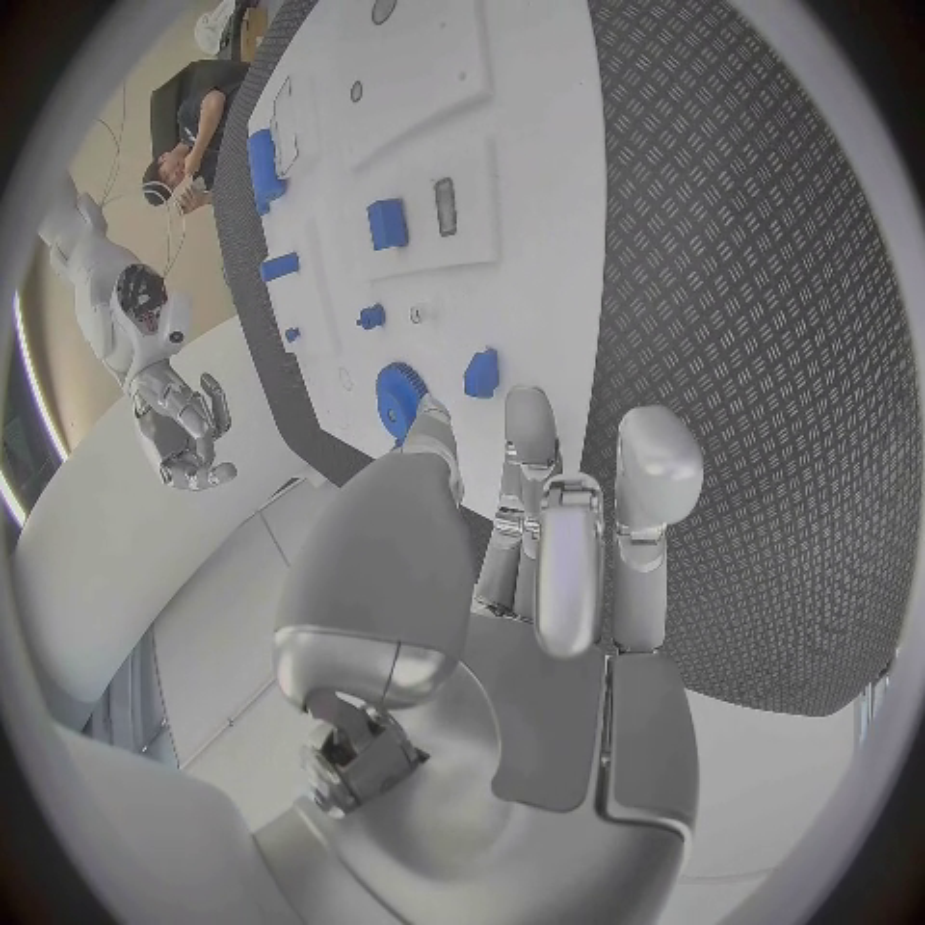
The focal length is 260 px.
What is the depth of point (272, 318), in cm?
31.4
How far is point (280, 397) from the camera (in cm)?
44.5
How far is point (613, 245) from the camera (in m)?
0.088
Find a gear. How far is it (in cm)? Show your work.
Pixel: (397, 396)
Opposite edges: (383, 424), (411, 366)
Apparent size = √((411 − 383)² + (424 − 366)²) = 64 px
Physical size ≈ 4.7 cm
Distance = focal length × physical size ÷ apparent size = 260 × 4.7 ÷ 64 = 19.1 cm
